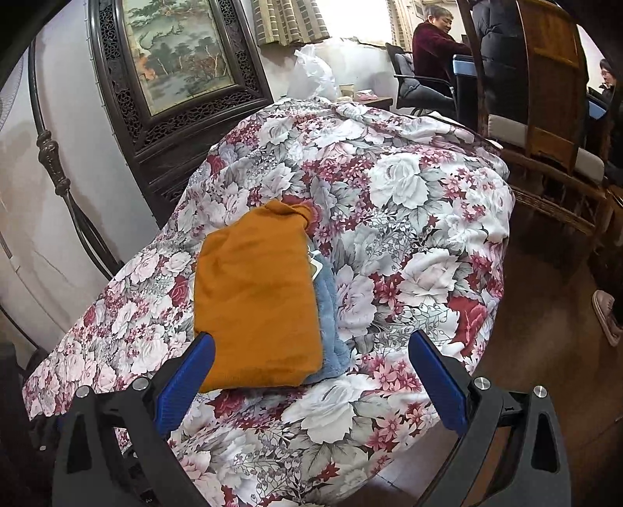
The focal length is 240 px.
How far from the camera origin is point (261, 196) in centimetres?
37.6

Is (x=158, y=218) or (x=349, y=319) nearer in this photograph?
(x=349, y=319)

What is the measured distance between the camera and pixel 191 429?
0.733 feet

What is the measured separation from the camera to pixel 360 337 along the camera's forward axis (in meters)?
0.221

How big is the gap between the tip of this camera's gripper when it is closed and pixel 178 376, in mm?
78

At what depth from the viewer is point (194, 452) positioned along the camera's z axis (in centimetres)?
18.6

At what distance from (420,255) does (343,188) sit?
0.406ft

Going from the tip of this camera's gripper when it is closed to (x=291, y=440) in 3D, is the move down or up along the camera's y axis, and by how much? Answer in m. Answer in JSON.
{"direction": "down", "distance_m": 0.120}

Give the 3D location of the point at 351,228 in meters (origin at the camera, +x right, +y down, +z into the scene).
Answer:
(0.041, -0.039, 0.255)

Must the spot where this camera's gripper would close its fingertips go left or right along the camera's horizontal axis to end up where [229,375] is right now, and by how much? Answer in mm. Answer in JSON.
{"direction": "left", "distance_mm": 72}

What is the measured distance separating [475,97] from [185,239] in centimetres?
90.7

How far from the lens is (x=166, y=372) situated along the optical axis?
6.8 cm

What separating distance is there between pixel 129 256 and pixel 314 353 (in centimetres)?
99.1

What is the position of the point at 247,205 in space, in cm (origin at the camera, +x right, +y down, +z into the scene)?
(-11.4, -10.4, 39.8)

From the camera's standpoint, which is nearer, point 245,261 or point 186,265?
point 245,261

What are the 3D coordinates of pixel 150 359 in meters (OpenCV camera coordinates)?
(-0.292, 0.169, 0.333)

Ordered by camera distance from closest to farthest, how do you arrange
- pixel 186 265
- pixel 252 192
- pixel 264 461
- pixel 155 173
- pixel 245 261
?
pixel 264 461, pixel 245 261, pixel 252 192, pixel 186 265, pixel 155 173

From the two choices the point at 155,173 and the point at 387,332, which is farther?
the point at 155,173

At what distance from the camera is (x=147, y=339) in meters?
0.360

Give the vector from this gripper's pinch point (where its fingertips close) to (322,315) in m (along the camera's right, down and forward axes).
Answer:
(0.007, 0.007, 0.078)

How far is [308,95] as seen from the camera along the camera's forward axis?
24.78 inches

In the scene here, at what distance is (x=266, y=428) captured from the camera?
0.637ft

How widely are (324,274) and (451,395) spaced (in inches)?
6.75

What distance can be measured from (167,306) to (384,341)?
1.324ft

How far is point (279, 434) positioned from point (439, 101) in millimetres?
1130

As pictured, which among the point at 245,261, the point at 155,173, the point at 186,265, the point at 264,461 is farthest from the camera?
the point at 155,173

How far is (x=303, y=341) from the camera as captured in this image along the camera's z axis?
7.12 inches
